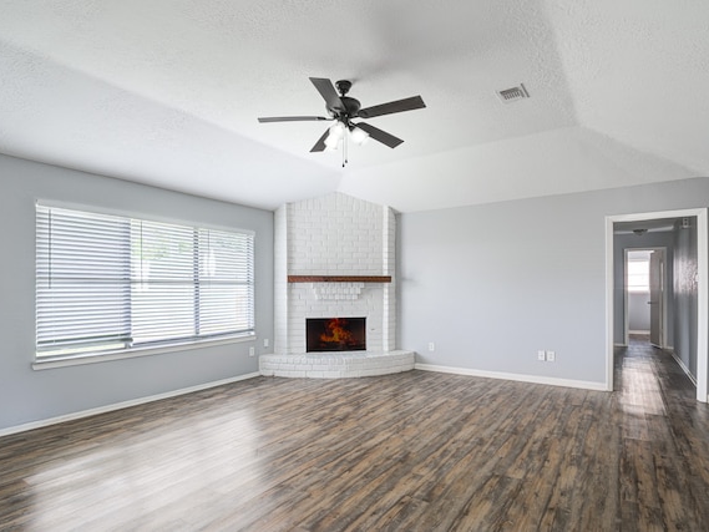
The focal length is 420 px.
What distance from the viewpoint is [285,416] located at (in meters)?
4.09

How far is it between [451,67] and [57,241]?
12.5ft

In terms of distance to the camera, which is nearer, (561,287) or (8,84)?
(8,84)

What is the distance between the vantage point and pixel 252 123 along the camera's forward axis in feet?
12.8

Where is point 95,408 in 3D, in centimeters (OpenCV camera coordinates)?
(-259, 142, 415)

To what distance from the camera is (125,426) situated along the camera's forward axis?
3801 mm

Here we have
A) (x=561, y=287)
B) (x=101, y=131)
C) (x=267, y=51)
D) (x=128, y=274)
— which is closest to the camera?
(x=267, y=51)

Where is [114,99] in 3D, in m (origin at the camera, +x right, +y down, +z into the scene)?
(-1.88, -1.30, 3.24)

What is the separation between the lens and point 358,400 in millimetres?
4675

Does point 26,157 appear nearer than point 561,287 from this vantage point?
Yes

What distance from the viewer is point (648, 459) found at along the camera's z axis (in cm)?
314

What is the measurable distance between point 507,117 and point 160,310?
4205 mm

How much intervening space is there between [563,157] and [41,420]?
19.0 ft

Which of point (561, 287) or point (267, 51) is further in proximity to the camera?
point (561, 287)

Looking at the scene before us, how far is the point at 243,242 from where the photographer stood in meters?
5.96

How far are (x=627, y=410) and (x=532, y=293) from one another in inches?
67.6

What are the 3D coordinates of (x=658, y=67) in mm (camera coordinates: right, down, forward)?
(1960, -1279, 2788)

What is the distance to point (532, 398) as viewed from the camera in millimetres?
4794

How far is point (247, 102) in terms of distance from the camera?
3.45 metres

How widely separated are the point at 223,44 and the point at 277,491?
9.22 feet

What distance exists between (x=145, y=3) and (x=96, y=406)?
372cm

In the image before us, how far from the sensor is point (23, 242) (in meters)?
3.69

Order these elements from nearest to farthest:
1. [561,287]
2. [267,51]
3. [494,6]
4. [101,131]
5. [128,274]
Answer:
[494,6], [267,51], [101,131], [128,274], [561,287]
